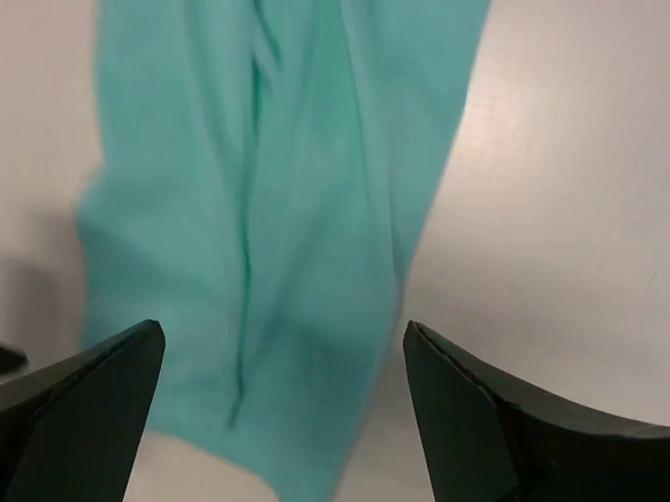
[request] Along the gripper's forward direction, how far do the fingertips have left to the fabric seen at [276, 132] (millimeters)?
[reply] 141 millimeters
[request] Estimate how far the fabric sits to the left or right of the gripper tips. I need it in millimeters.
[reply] 9 millimeters left
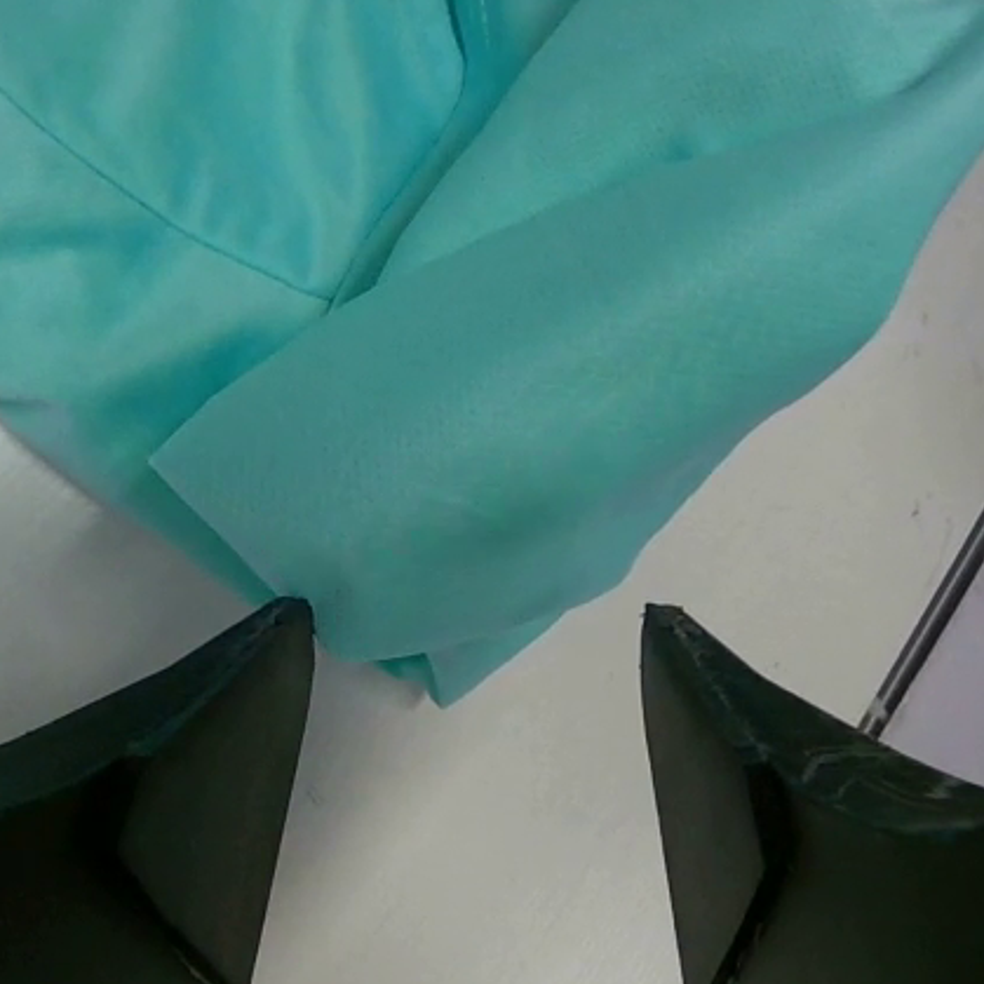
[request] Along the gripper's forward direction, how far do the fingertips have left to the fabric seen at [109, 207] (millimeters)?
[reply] 102 millimeters
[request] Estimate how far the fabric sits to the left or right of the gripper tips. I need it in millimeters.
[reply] 84 millimeters left
